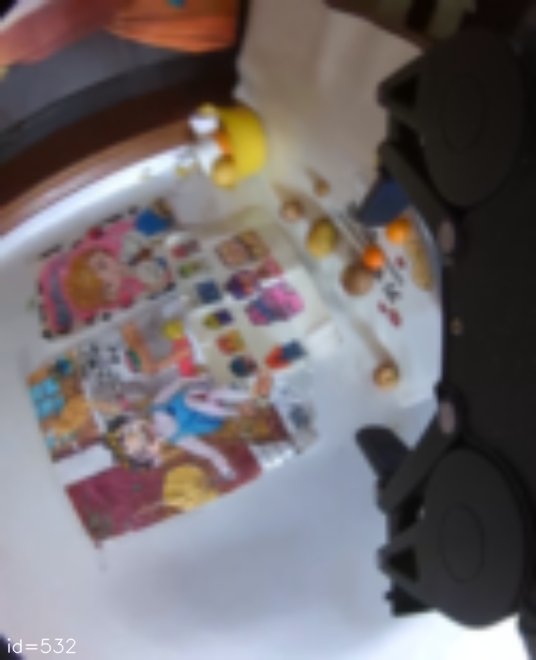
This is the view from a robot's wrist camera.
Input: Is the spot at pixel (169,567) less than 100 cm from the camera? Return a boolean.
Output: True
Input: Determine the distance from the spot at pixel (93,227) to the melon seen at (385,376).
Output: From the spot at pixel (93,227) to the melon seen at (385,376) it is 72.8 cm.
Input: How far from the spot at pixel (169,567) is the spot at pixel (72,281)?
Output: The spot at pixel (72,281) and the spot at pixel (169,567) are 62.9 cm apart.
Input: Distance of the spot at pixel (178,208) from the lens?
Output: The camera is separated from the spot at pixel (178,208) by 65.8 cm.
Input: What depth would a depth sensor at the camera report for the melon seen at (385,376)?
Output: The depth of the melon seen at (385,376) is 52.7 cm.
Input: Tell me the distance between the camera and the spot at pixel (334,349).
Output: Seen from the camera, the spot at pixel (334,349) lies at a depth of 60.6 cm.
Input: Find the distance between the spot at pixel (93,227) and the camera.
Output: From the lens, the spot at pixel (93,227) is about 61.2 cm away.
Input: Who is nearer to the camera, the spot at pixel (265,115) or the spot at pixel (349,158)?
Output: Of the two, the spot at pixel (265,115) and the spot at pixel (349,158), the one nearest the camera is the spot at pixel (349,158).
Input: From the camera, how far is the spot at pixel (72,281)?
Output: The distance between the lens and the spot at pixel (72,281) is 56.4 cm.
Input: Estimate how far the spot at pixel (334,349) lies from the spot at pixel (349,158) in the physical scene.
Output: The segment joining the spot at pixel (349,158) and the spot at pixel (334,349) has a length of 35.9 cm.
